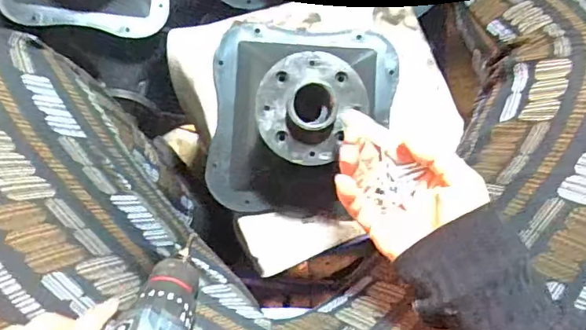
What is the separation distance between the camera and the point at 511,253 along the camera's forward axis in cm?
32.9

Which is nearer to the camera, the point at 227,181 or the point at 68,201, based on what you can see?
the point at 68,201

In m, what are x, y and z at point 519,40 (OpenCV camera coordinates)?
(0.197, -0.108, 0.441)

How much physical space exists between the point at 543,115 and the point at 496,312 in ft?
0.529

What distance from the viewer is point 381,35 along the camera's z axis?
0.517 meters

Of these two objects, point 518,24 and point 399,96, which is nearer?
point 518,24

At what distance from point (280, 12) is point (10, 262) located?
346 millimetres

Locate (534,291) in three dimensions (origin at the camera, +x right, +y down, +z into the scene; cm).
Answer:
(15.8, 8.2, 33.1)

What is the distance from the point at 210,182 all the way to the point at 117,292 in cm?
14.9

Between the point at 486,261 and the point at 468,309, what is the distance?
3.3 centimetres

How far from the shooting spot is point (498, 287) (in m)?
0.323

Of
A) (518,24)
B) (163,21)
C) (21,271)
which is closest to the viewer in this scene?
(21,271)

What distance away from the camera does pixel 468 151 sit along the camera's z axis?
1.407ft

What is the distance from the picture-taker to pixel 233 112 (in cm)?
50.4

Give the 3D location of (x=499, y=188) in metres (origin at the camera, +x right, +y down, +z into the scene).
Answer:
(0.159, 0.018, 0.389)

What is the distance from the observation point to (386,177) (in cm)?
38.0

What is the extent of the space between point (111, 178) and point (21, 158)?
0.219ft

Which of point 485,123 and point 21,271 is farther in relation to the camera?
point 485,123

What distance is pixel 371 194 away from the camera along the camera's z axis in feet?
1.248

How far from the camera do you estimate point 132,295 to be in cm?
39.1

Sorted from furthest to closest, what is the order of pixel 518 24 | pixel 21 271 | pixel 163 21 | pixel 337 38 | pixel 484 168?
1. pixel 163 21
2. pixel 337 38
3. pixel 518 24
4. pixel 484 168
5. pixel 21 271

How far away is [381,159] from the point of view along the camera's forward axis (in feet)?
1.281

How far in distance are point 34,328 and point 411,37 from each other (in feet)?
1.379
